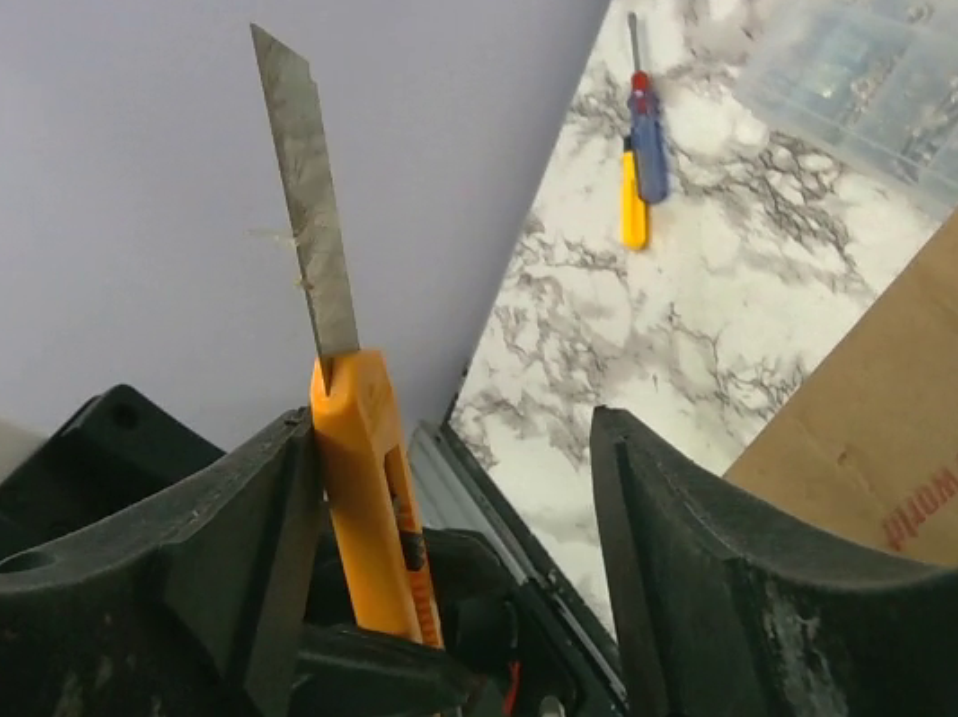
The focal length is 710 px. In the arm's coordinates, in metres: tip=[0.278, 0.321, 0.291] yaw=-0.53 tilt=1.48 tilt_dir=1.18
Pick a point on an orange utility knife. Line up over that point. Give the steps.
Orange utility knife: pixel (356, 426)
Where the gripper would land: (465, 426)
Offset right in the image ~ 0.002 m
Offset up in the image ~ -0.006 m
Image right, in the arm's axes = (cos(yaw), sin(yaw)) = (cos(-0.53), sin(-0.53)) = (0.863, -0.506)
Image up, in the arm's axes = (-sin(yaw), cos(yaw)) = (0.506, 0.863)
Move = offset right * image right + offset up * image up = 0.002 * (0.863, -0.506) + (-0.006) * (0.506, 0.863) = (-0.001, -0.006) m
New position = tip + move = (0.278, 0.321) + (-0.001, -0.006) = (0.277, 0.315) m
Distance to move = sqrt((-0.001)**2 + (-0.006)**2) = 0.006 m
Already lined up (within 0.02 m)? 0.006 < 0.02, so yes
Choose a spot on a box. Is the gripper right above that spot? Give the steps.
Box: pixel (915, 446)
Where the gripper would land: (465, 426)
Offset right in the image ~ 0.026 m
Offset up in the image ~ 0.014 m (measured in the arm's xy plane; from this camera angle, the point appears below the landing spot)
Image right, in the arm's axes = (cos(yaw), sin(yaw)) = (cos(-0.53), sin(-0.53)) = (0.863, -0.506)
Image up, in the arm's axes = (-sin(yaw), cos(yaw)) = (0.506, 0.863)
Move = offset right * image right + offset up * image up = 0.026 * (0.863, -0.506) + 0.014 * (0.506, 0.863) = (0.030, -0.001) m
New position = tip + move = (0.278, 0.321) + (0.030, -0.001) = (0.308, 0.320) m
Distance to move = sqrt(0.030**2 + (-0.001)**2) = 0.030 m
Lined up (within 0.02 m)? 0.030 >= 0.02, so no
